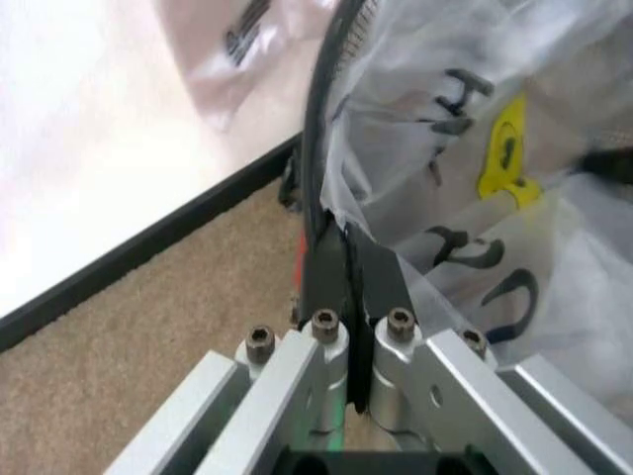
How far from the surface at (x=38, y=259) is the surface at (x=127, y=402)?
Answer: 18.3cm
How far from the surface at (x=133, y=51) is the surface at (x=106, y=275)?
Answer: 28.8cm
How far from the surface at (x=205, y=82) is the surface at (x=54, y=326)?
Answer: 39.9cm
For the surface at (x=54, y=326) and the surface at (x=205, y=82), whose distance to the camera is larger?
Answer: The surface at (x=54, y=326)
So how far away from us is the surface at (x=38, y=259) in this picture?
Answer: 41.5cm
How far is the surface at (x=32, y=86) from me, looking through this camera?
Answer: 29.4cm
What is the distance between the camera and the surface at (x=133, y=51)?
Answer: 31.8cm
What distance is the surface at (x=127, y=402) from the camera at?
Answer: 44.3cm
